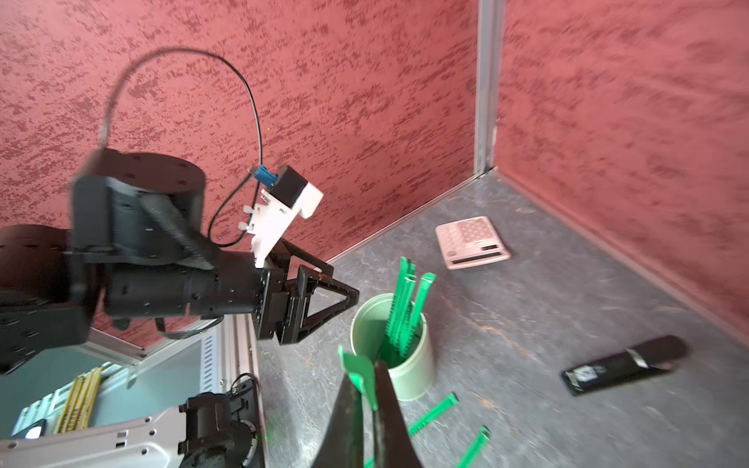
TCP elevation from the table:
0.405 metres.
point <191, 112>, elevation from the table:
0.392 metres.
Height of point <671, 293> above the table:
0.000 metres.
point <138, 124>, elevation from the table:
0.407 metres.
